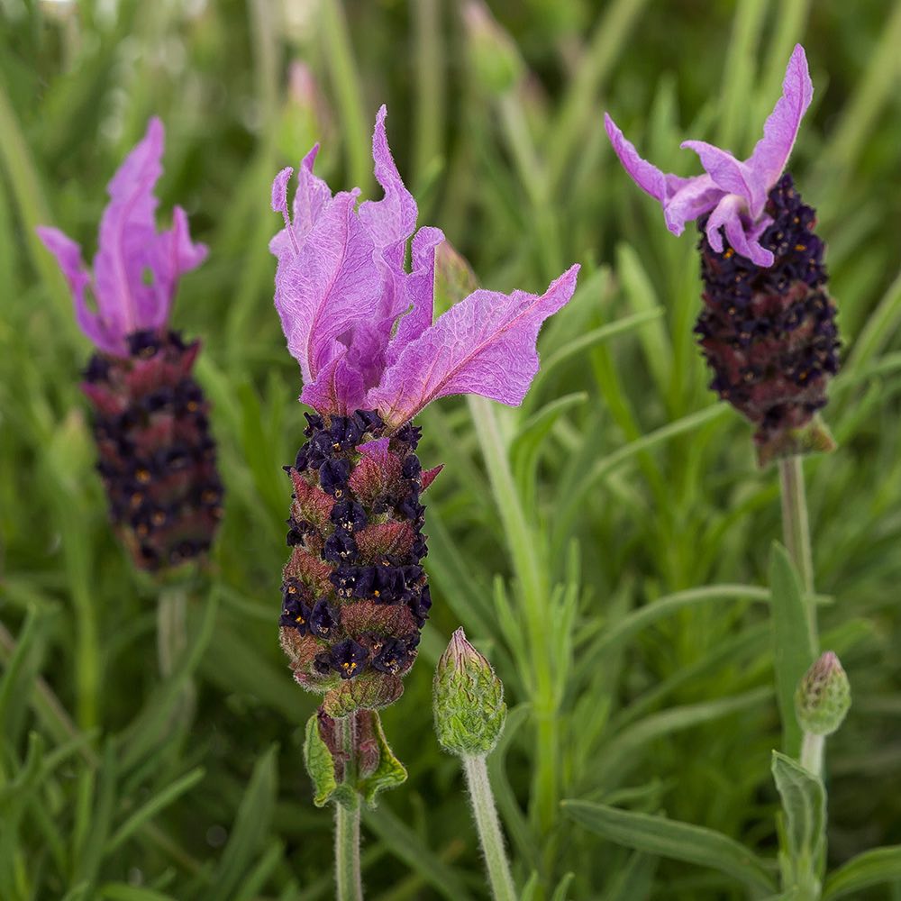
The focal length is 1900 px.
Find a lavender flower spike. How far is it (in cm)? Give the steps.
Location: (373, 417)
Edge pixels: (346, 714), (382, 111)
Span in pixels = sqrt((382 - 346)**2 + (714 - 111)**2) = 604 px
True span ~ 4.7 cm
Depth = focal length * true span / span in pixels = 1900 * 4.7 / 604 = 14.8 cm
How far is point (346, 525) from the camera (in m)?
0.146
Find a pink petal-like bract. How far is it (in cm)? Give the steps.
Location: (128, 254)
Edge pixels: (106, 351), (157, 119)
Span in pixels = sqrt((157 - 106)**2 + (351 - 119)**2) = 238 px
True span ~ 2.5 cm
Depth = focal length * true span / span in pixels = 1900 * 2.5 / 238 = 20.0 cm
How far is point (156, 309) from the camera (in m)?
0.202
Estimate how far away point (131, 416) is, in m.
0.197
